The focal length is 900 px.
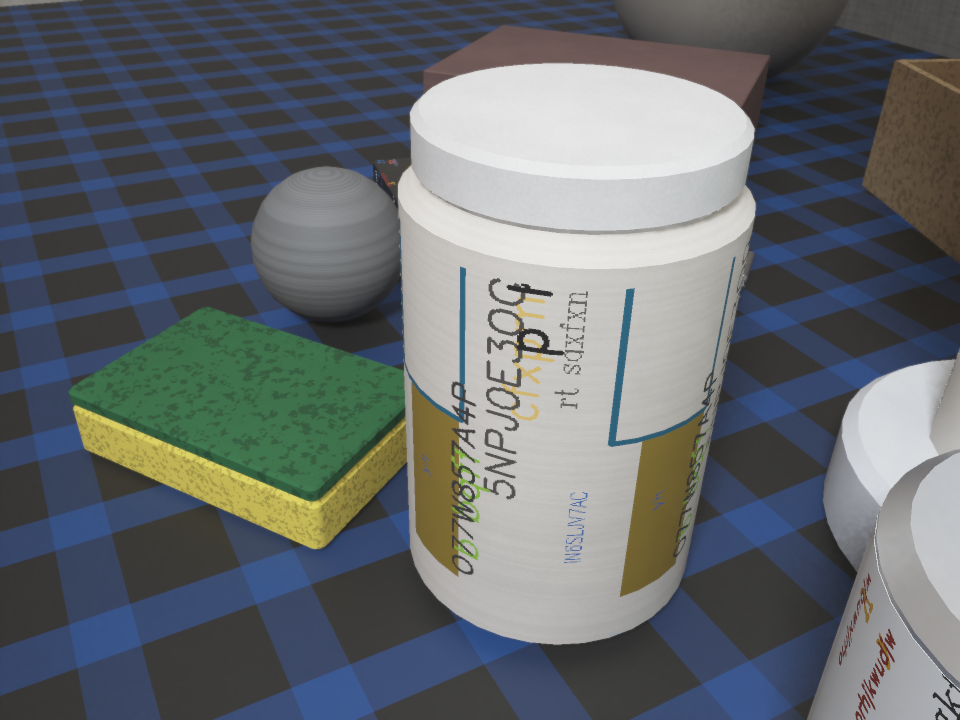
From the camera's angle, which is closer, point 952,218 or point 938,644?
point 938,644

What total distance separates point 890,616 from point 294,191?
11.41 inches

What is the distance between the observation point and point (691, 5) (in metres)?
0.650

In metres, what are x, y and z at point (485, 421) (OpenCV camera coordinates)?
(0.001, 0.015, 0.213)

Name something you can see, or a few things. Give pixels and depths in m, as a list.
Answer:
- bowl [735, 25]: 0.650 m
- sponge [251, 422]: 0.295 m

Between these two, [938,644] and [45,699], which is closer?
[938,644]

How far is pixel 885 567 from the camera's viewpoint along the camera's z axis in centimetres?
13.6

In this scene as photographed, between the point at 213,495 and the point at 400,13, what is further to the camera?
the point at 400,13

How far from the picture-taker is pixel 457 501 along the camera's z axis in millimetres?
232

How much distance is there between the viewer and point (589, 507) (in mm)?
221

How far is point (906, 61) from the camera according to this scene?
506 millimetres

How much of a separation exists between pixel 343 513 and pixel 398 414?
0.038 metres

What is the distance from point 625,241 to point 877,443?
0.140 m

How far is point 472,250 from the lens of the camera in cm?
19.1

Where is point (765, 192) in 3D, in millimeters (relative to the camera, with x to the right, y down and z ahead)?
(170, -100, 537)

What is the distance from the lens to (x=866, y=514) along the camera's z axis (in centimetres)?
26.7

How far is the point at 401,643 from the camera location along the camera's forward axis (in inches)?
10.01

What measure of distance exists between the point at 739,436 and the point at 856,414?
0.174ft
